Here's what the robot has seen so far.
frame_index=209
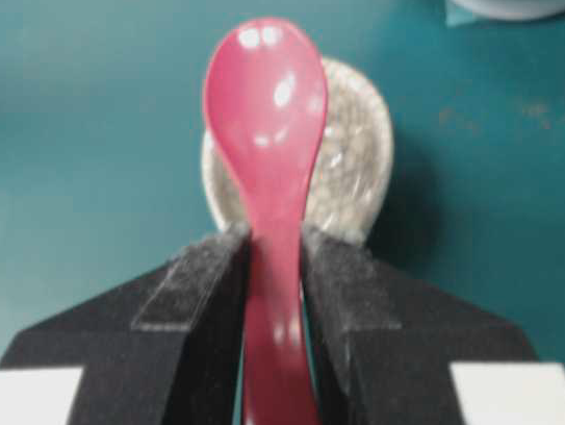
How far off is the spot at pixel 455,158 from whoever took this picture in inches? 9.3 in
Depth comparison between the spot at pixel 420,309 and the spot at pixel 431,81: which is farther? The spot at pixel 431,81
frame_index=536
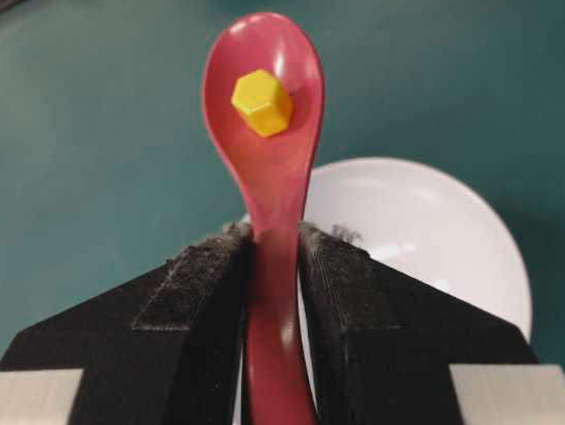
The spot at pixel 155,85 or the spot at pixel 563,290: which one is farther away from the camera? The spot at pixel 155,85
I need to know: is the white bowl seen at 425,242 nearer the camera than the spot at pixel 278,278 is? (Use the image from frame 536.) No
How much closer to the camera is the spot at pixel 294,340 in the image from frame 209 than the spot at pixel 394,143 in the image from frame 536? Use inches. 10.4 in
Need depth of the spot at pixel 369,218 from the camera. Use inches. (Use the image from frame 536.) 14.0 in
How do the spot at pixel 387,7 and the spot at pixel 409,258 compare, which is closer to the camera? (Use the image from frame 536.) The spot at pixel 409,258
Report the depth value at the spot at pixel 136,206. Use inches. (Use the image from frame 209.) 10.0 in
